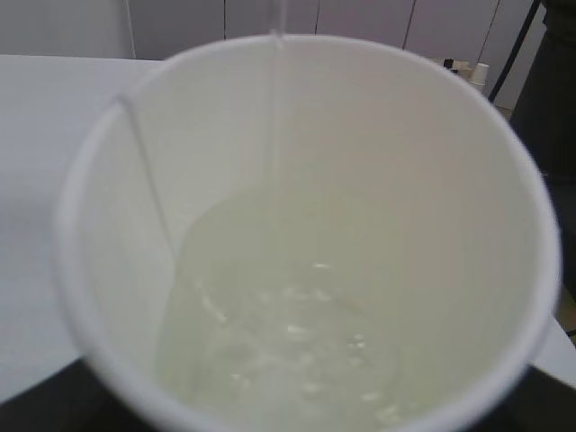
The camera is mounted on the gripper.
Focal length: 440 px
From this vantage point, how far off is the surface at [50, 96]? Roughly 42.1 centimeters
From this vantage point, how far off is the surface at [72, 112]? Roughly 40.2 centimeters
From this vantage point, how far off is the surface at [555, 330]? Roughly 24.8 centimeters
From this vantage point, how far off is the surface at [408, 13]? Roughly 189.2 centimeters
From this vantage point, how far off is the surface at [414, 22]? Roughly 193.8 centimeters
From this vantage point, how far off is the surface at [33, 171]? Roughly 32.6 centimeters
